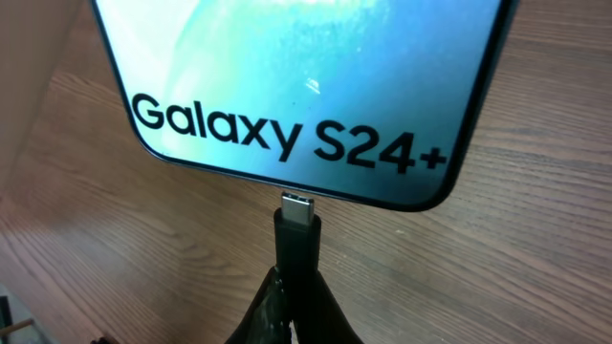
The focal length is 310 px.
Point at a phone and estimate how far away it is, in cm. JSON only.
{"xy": [313, 96], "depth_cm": 5.6}
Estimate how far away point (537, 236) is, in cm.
30.1
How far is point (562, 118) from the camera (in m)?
0.308
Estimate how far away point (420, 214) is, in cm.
34.3
